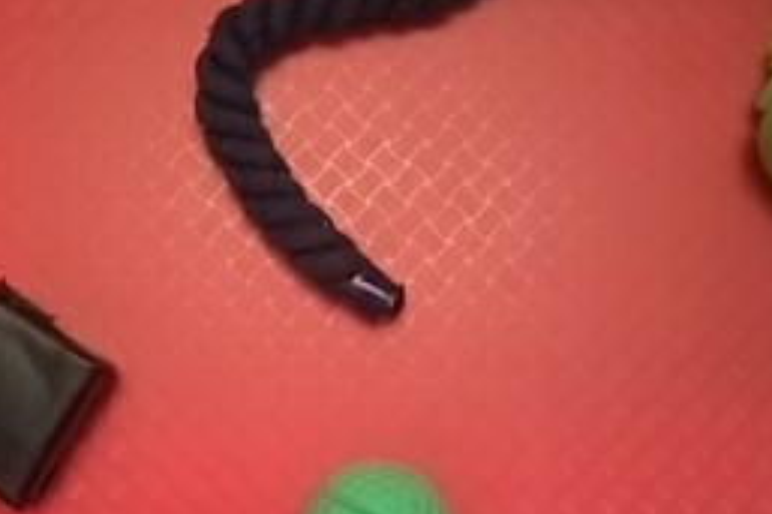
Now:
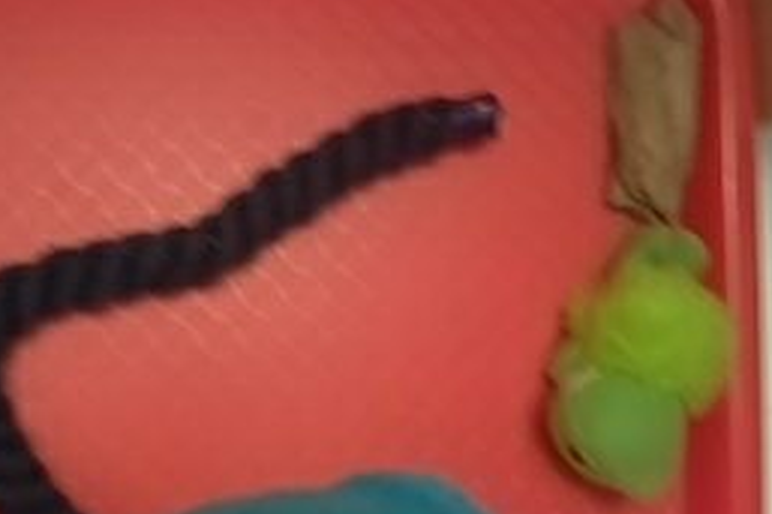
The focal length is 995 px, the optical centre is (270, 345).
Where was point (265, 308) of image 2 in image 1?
[486, 43]
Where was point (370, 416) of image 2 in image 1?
[586, 142]
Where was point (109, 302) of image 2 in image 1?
[346, 34]
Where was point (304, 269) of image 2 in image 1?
[521, 10]
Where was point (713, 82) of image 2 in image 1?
out of view
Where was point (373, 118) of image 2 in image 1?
out of view
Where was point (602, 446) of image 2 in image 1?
out of view
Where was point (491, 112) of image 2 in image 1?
out of view
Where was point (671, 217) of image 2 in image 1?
out of view
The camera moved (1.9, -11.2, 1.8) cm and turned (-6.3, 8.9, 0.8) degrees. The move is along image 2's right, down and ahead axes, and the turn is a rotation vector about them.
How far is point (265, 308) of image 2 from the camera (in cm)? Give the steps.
Same point in image 1: (486, 43)
Lens distortion: small
With the camera's turn undone = (486, 43) rotated by (6.3, -8.9, -0.8) degrees = (328, -75)
Disparity in y = -75 - 308 = -383 px
Pixels from centre = -75 - 345 = -420 px
Depth = (focal length * move down - pixels from centre * move ahead) / disparity = (995 * (-11.2) - (-420) * 1.8) / (-383) = (-11144 - (-756)) / (-383) = -10388 / (-383) = 27.1 cm
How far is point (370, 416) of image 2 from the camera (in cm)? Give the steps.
Same point in image 1: (586, 142)
Lens distortion: small
With the camera's turn undone = (586, 142) rotated by (6.3, -8.9, -0.8) degrees = (425, 31)
Disparity in y = 31 - 416 = -385 px
Pixels from centre = 31 - 345 = -314 px
Depth = (focal length * move down - pixels from centre * move ahead) / disparity = (995 * (-11.2) - (-314) * 1.8) / (-385) = (-11144 - (-565.2)) / (-385) = -10578.8 / (-385) = 27.5 cm
